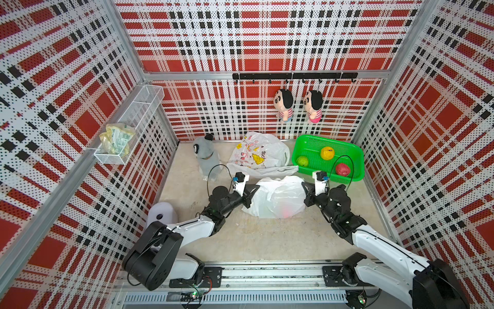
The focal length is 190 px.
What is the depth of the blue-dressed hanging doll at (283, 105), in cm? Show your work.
True size ≈ 16.0 cm
Opposite edges: (283, 89), (283, 121)
Size in the image = 121 - 89 = 32 px
Depth = focal length * true size / size in the image = 190 * 16.0 / 32 = 95.0 cm
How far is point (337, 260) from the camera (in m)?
0.802
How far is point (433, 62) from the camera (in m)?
0.716
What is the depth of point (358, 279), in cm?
63.6
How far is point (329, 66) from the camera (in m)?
0.902
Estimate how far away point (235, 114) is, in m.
1.131
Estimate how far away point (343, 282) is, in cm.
73.2
